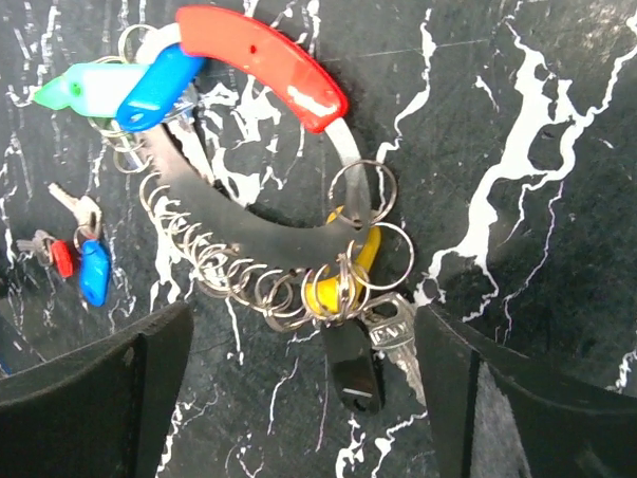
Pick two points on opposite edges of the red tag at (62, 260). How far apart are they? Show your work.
Real span ≈ 2.4 cm
Opposite edges: (56, 240), (68, 276)
Apparent span = √((68 − 56)² + (276 − 240)²) = 38 px
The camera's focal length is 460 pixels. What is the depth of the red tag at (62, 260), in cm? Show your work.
Distance = focal length × real span ÷ apparent span = 460 × 2.4 ÷ 38 = 29.1 cm
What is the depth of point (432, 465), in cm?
18.1
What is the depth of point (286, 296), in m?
0.198
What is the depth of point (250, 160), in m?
0.187
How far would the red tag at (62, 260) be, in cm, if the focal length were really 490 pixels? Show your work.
Distance = focal length × real span ÷ apparent span = 490 × 2.4 ÷ 38 = 30.9 cm
